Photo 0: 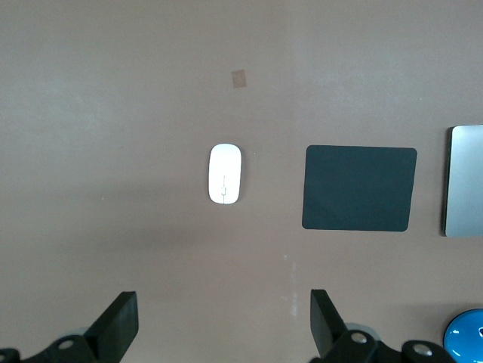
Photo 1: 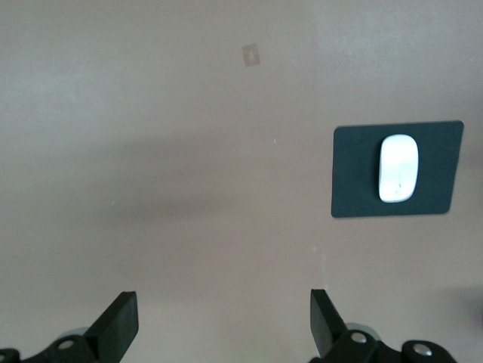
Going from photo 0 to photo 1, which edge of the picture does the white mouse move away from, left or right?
Left
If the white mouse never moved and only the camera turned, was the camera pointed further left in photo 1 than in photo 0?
Yes
